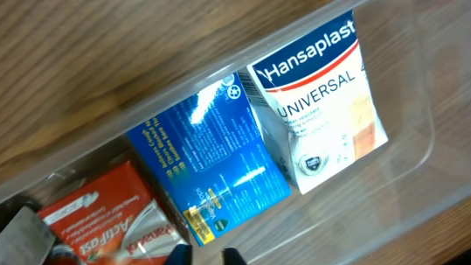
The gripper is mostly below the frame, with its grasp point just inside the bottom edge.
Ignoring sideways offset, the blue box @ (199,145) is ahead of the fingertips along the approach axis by 10 centimetres.
